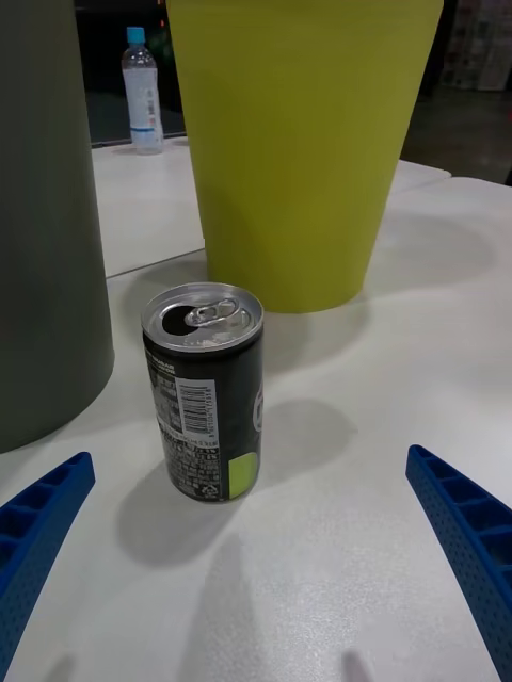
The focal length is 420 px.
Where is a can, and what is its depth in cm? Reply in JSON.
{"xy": [204, 404], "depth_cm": 17.6}
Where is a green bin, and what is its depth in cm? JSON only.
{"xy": [300, 140], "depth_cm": 27.7}
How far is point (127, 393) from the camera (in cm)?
28.8
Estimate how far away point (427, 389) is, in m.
0.293
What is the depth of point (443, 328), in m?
0.354
